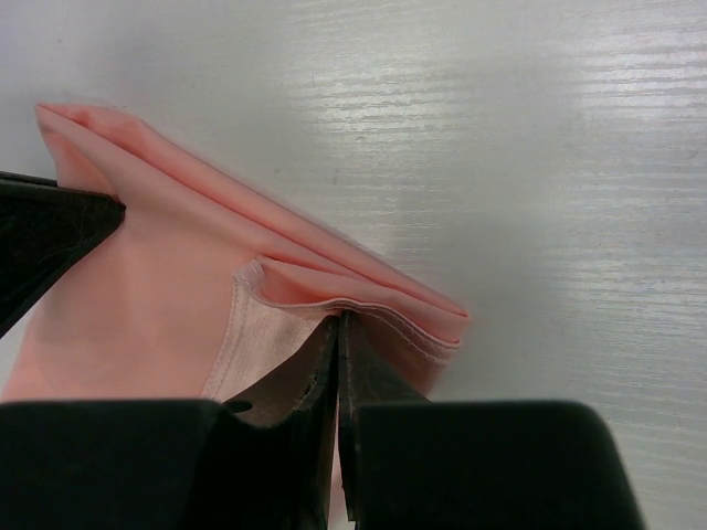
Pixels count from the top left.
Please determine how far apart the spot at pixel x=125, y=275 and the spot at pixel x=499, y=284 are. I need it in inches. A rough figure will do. 6 in
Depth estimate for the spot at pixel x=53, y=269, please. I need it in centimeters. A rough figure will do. 16 cm
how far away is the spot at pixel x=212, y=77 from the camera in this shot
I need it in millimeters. 145 mm
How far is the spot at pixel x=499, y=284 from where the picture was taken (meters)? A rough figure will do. 0.13 m
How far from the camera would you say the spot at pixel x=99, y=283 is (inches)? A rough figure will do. 7 in
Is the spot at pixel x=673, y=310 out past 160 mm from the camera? no
